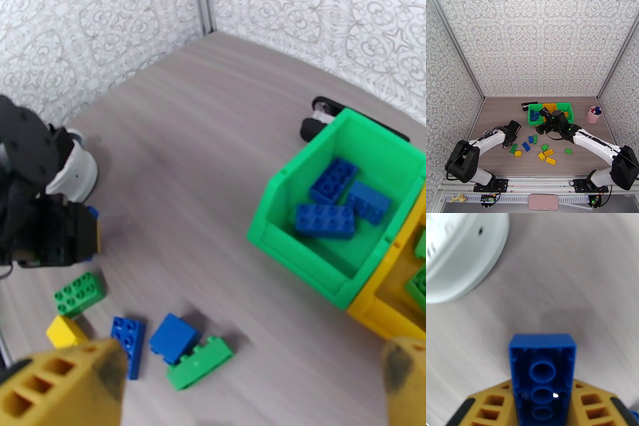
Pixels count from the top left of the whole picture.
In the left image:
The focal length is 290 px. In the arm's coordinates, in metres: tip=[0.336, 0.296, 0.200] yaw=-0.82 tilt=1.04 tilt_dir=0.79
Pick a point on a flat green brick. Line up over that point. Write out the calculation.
Flat green brick: pixel (201, 361)
Where the gripper would land: (272, 372)
Offset right in the image ≈ -0.062 m
Offset up in the image ≈ 0.008 m
Image right, in the arm's axes = (cos(yaw), sin(yaw)) = (cos(-0.82), sin(-0.82)) = (0.682, -0.731)
Image up, in the arm's axes = (-sin(yaw), cos(yaw)) = (0.731, 0.682)
Move = offset right * image right + offset up * image up = -0.062 * (0.682, -0.731) + 0.008 * (0.731, 0.682) = (-0.036, 0.051) m
New position = tip + move = (0.336, 0.296) + (-0.036, 0.051) = (0.300, 0.347) m
Length of the move = sqrt((-0.036)^2 + 0.051^2) = 0.062 m
Lined up already (within 0.02 m)? 0.062 >= 0.02, so no
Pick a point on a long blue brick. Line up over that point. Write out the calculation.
Long blue brick: pixel (129, 336)
Where the gripper would land: (272, 372)
Offset right in the image ≈ -0.142 m
Offset up in the image ≈ 0.028 m
Image right, in the arm's axes = (cos(yaw), sin(yaw)) = (cos(-0.82), sin(-0.82)) = (0.682, -0.731)
Image up, in the arm's axes = (-sin(yaw), cos(yaw)) = (0.731, 0.682)
Move = offset right * image right + offset up * image up = -0.142 * (0.682, -0.731) + 0.028 * (0.731, 0.682) = (-0.076, 0.123) m
New position = tip + move = (0.336, 0.296) + (-0.076, 0.123) = (0.260, 0.419) m
Length of the move = sqrt((-0.076)^2 + 0.123^2) = 0.145 m
Lined up already (within 0.02 m)? 0.145 >= 0.02, so no
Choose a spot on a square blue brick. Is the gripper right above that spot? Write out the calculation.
Square blue brick: pixel (173, 338)
Where the gripper would land: (272, 372)
Offset right in the image ≈ -0.089 m
Offset up in the image ≈ 0.029 m
Image right, in the arm's axes = (cos(yaw), sin(yaw)) = (cos(-0.82), sin(-0.82)) = (0.682, -0.731)
Image up, in the arm's axes = (-sin(yaw), cos(yaw)) = (0.731, 0.682)
Move = offset right * image right + offset up * image up = -0.089 * (0.682, -0.731) + 0.029 * (0.731, 0.682) = (-0.039, 0.085) m
New position = tip + move = (0.336, 0.296) + (-0.039, 0.085) = (0.297, 0.381) m
Length of the move = sqrt((-0.039)^2 + 0.085^2) = 0.094 m
Lined up (within 0.02 m)? 0.094 >= 0.02, so no
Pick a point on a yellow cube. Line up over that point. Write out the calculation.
Yellow cube: pixel (65, 331)
Where the gripper would land: (272, 372)
Offset right in the image ≈ -0.219 m
Offset up in the image ≈ 0.017 m
Image right, in the arm's axes = (cos(yaw), sin(yaw)) = (cos(-0.82), sin(-0.82)) = (0.682, -0.731)
Image up, in the arm's axes = (-sin(yaw), cos(yaw)) = (0.731, 0.682)
Move = offset right * image right + offset up * image up = -0.219 * (0.682, -0.731) + 0.017 * (0.731, 0.682) = (-0.137, 0.172) m
New position = tip + move = (0.336, 0.296) + (-0.137, 0.172) = (0.199, 0.468) m
Length of the move = sqrt((-0.137)^2 + 0.172^2) = 0.220 m
Lined up already (within 0.02 m)? 0.220 >= 0.02, so no
